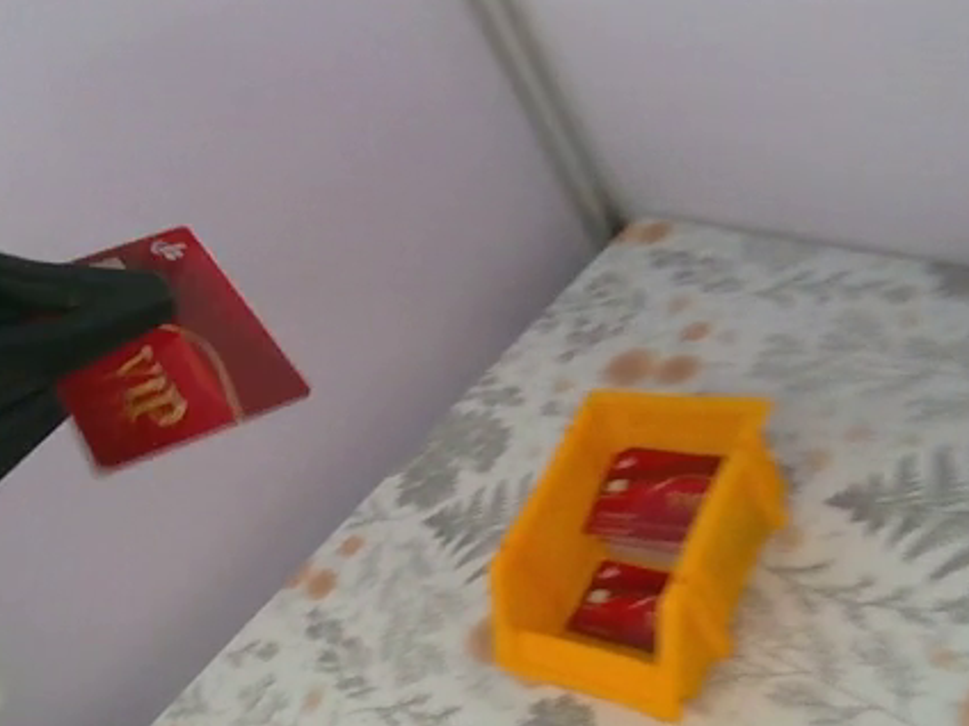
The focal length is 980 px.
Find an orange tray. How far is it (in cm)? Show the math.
Pixel: (545, 560)
Edge pixels: (575, 687), (700, 397)
Apparent span = √((700 − 575)² + (687 − 397)²) = 316 px
Actual span ≈ 18.3 cm
Distance from the camera = focal length × actual span / apparent span = 980 × 18.3 / 316 = 56.8 cm
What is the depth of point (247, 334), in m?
0.24
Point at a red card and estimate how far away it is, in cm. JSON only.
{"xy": [202, 375], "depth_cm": 23.4}
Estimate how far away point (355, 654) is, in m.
0.70
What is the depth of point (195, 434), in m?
0.23
